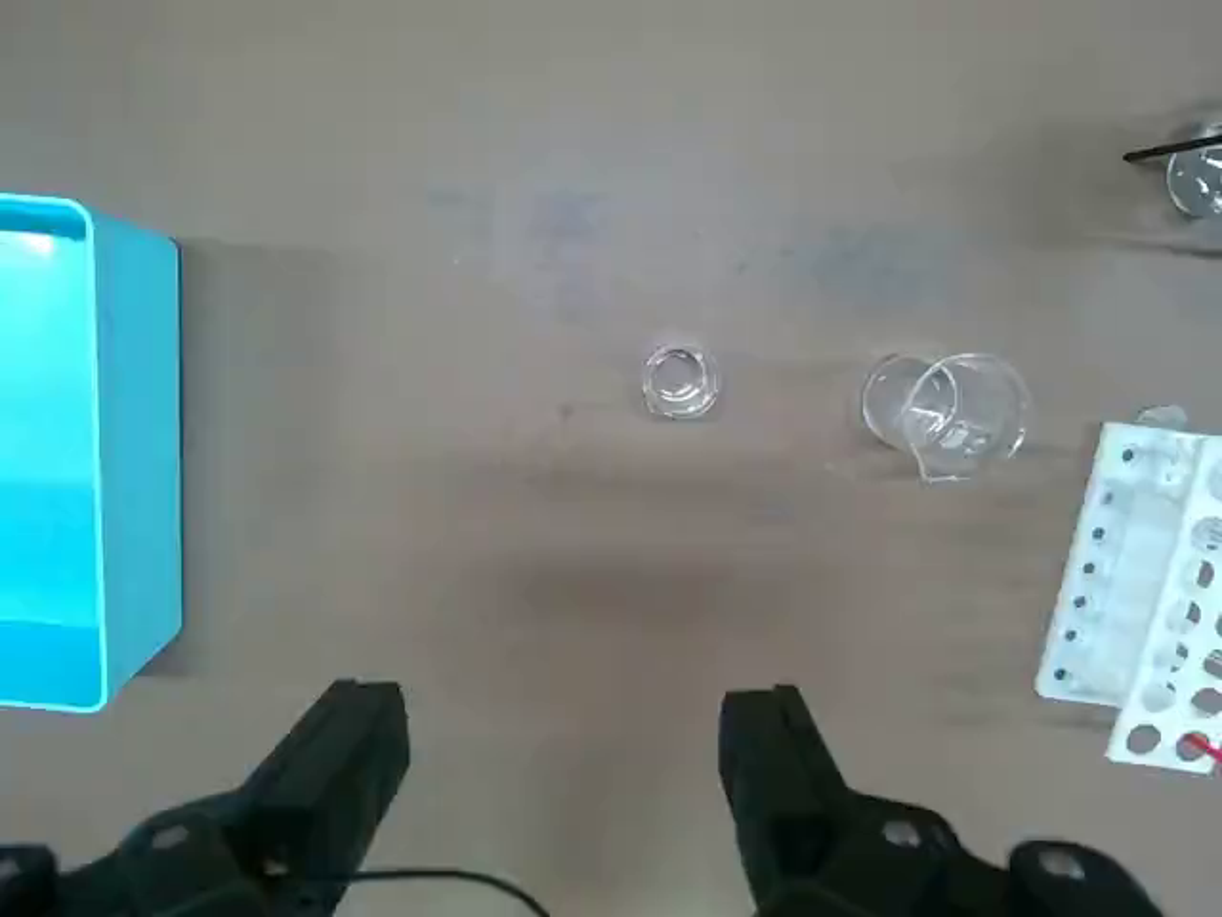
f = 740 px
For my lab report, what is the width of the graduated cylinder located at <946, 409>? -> 5 inches.
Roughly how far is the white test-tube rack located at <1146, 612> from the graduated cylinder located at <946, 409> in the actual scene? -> 8 inches.
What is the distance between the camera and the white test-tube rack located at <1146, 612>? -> 20 inches.
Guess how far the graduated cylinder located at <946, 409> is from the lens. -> 21 inches.
